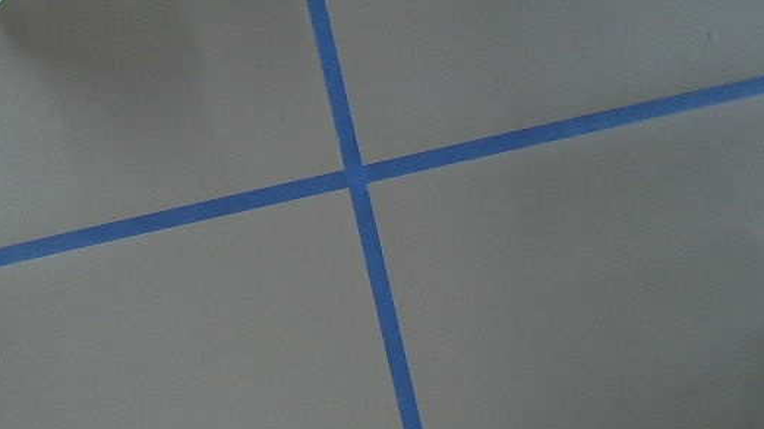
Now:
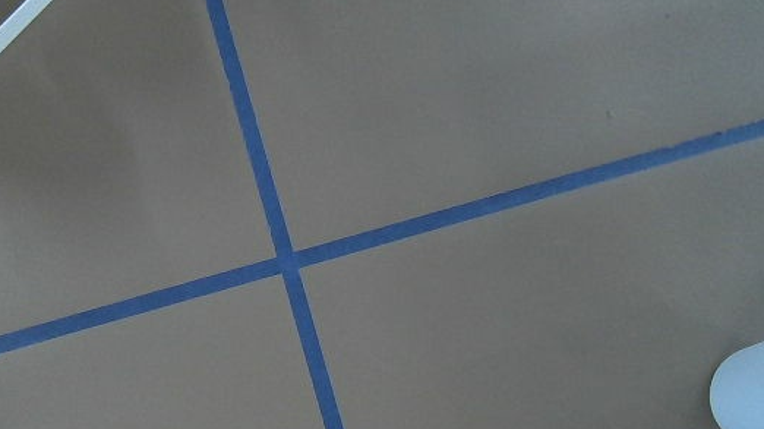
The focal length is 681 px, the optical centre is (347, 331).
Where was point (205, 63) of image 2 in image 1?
out of view
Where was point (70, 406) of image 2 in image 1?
[124, 312]
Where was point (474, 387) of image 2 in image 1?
[545, 318]
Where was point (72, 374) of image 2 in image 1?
[127, 279]
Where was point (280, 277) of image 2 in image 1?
[346, 191]
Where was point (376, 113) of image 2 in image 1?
[459, 21]
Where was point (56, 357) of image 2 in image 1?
[111, 262]
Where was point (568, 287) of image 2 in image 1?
[652, 219]
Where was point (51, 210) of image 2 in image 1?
[112, 107]
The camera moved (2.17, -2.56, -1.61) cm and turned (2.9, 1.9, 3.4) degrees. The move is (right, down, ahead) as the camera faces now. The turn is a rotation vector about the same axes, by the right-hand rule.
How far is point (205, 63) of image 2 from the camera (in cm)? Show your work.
In image 1: out of view, so can't triangulate
Depth: about 39.7 cm
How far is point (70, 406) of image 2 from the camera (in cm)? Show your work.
In image 1: (124, 312)
Lens distortion: small
Without the rotation = (124, 312) rotated by (-2.9, -1.9, -3.4) degrees = (99, 361)
Parallax in y = 361 - 406 = -45 px
Pixels from centre = 361 - 331 = 30 px
Depth = (focal length * move down - pixels from centre * move ahead) / parallax = (681 * (-2.56) - 30 * (-1.61)) / (-45) = (-1743.36 - (-48.3)) / (-45) = -1695.06 / (-45) = 37.7 cm
